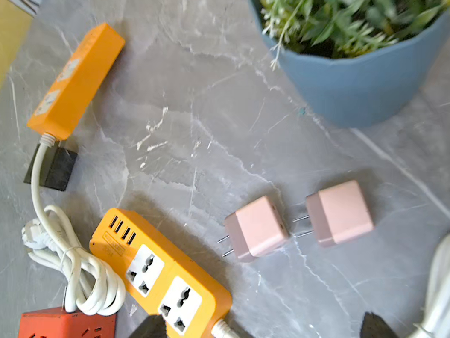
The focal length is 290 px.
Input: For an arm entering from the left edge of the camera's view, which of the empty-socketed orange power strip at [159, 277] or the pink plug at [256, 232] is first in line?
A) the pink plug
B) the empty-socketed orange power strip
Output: B
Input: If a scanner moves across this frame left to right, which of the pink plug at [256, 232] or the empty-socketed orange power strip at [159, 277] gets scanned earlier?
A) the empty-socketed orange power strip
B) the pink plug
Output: A
